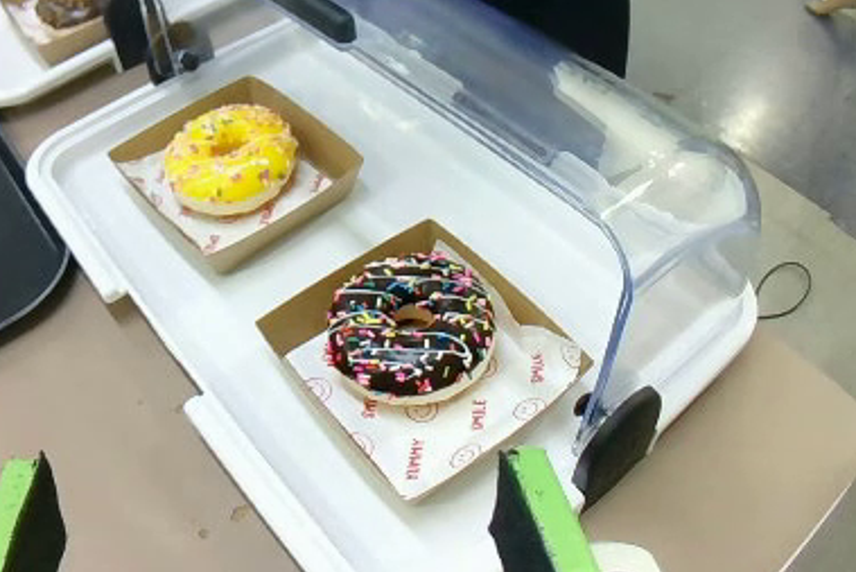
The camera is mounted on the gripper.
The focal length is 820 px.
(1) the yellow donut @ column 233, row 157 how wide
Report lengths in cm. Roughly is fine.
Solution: It's about 9 cm across.
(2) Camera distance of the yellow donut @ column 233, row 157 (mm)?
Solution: Roughly 554 mm from the viewpoint.
